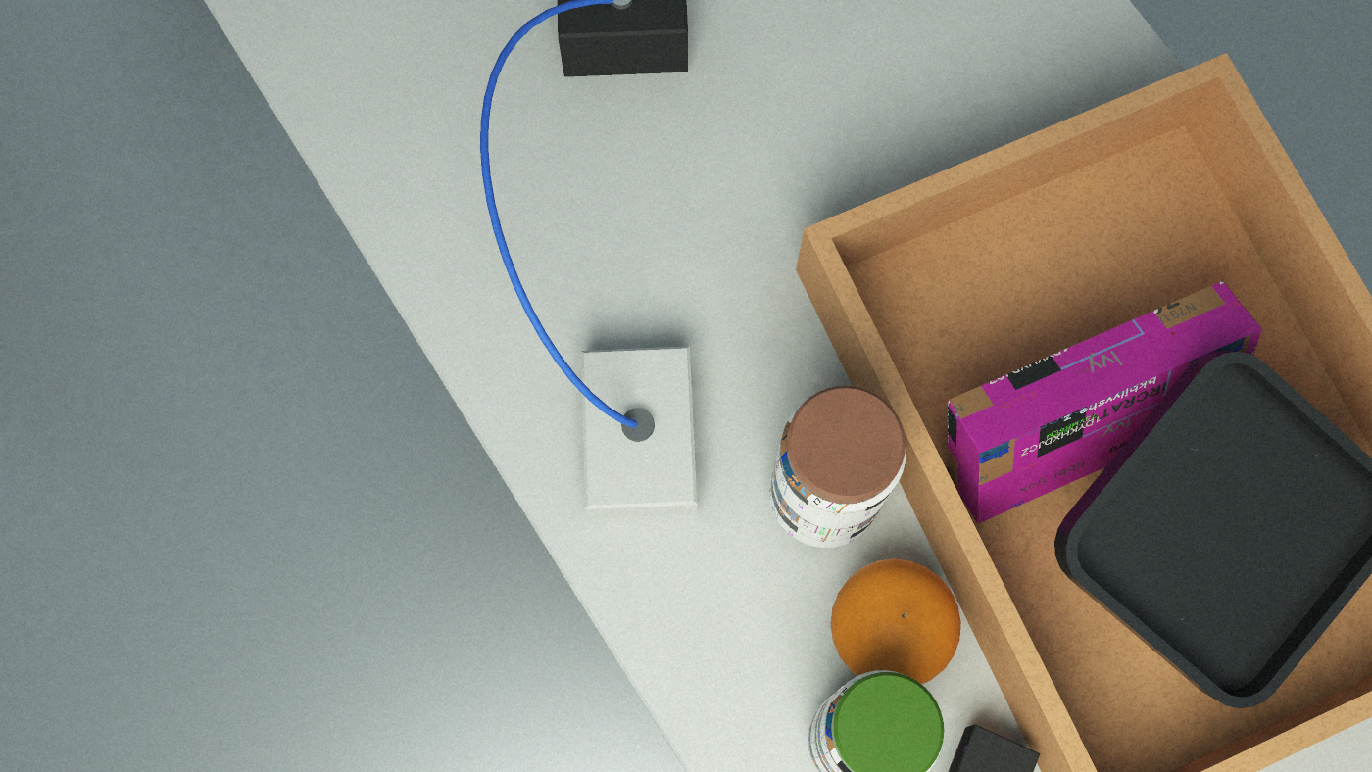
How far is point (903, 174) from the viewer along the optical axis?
1040mm

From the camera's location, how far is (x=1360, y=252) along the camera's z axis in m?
1.81

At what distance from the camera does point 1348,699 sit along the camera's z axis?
878mm

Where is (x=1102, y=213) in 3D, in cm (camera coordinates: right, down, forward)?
(28.1, -11.7, 103.0)

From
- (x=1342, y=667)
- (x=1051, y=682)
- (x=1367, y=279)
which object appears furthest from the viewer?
(x=1367, y=279)

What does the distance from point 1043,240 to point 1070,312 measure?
5.3 centimetres

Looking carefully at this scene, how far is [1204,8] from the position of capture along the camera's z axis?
74.92 inches

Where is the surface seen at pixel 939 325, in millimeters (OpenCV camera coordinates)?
(167, -40, 1008)

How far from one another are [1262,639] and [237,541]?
1180 millimetres

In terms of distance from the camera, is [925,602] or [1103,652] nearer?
[925,602]

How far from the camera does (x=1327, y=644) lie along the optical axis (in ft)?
3.12

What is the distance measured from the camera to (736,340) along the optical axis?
3.308ft

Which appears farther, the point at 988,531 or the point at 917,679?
the point at 988,531

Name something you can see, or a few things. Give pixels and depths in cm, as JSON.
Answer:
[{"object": "jar", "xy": [877, 726], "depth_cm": 79.4}]

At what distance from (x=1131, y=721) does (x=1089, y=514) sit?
0.16m

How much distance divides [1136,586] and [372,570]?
3.383ft

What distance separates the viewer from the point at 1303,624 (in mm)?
894

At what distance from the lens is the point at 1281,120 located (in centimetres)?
186.1
